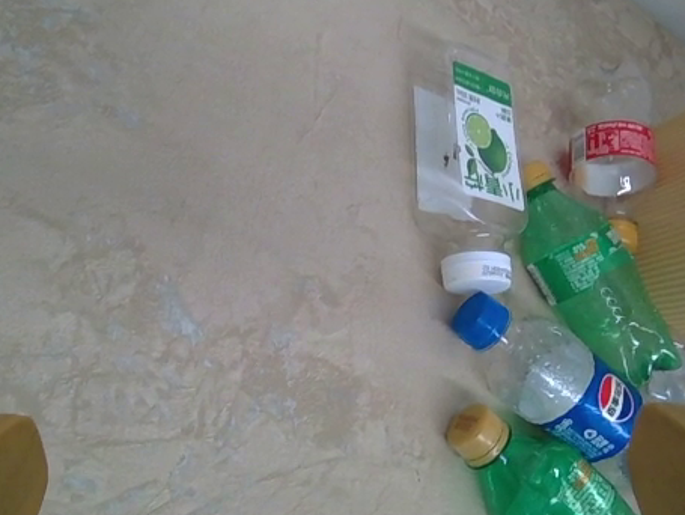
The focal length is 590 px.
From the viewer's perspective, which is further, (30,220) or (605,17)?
(605,17)

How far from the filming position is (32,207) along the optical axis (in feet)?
0.806

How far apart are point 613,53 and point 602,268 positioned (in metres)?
0.308

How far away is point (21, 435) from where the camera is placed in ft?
0.295

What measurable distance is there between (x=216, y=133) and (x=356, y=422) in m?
0.168

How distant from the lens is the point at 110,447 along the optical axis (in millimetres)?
242

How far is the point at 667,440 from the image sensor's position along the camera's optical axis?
0.283ft

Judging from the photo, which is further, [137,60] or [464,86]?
[464,86]

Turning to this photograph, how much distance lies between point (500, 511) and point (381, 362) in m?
0.104

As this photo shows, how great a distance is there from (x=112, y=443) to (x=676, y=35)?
0.736 m

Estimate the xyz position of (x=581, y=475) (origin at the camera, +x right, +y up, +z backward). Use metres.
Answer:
(0.135, -0.122, -0.340)

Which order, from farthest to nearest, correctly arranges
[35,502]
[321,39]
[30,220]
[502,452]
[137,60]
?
[321,39], [502,452], [137,60], [30,220], [35,502]

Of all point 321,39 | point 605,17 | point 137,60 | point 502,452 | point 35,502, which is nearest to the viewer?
point 35,502

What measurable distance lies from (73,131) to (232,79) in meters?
0.094

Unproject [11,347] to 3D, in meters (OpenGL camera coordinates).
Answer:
(-0.131, -0.035, -0.230)

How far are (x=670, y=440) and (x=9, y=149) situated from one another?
0.259 meters

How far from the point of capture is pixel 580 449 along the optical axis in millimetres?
346

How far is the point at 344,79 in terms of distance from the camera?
365mm

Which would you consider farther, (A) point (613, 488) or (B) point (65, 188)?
(A) point (613, 488)

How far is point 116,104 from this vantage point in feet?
0.911

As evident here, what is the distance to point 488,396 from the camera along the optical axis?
0.368 metres

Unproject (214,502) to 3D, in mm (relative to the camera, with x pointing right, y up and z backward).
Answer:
(-56, -107, -261)

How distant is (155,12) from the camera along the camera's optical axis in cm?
30.1
